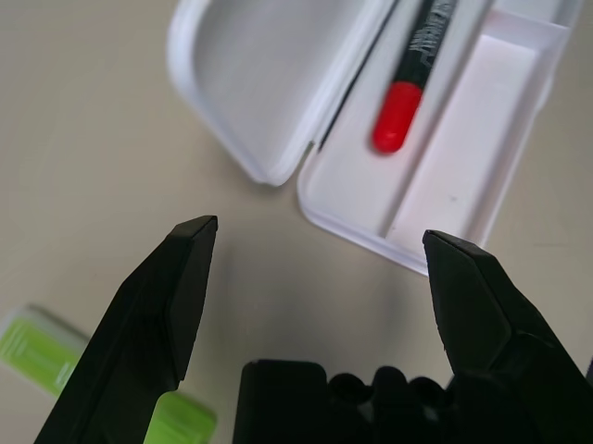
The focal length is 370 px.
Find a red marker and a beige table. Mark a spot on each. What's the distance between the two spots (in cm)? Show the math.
Red marker: at (408, 92), depth ≈ 17.4 cm
Beige table: at (93, 139), depth ≈ 20.2 cm
Offset in the image plane ≈ 16.6 cm
Depth offset = 20.2 − 17.4 = 2.8 cm
Straight-line distance = √(offset in the image plane² + depth offset²) = √(16.6² + 2.8²) = 16.8 cm
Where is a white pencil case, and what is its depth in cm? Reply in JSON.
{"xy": [270, 83], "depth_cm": 14.6}
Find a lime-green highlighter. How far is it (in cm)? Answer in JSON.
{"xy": [37, 356], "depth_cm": 16.3}
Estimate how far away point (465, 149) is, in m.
0.176
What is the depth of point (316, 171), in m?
0.179
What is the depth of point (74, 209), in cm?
19.3
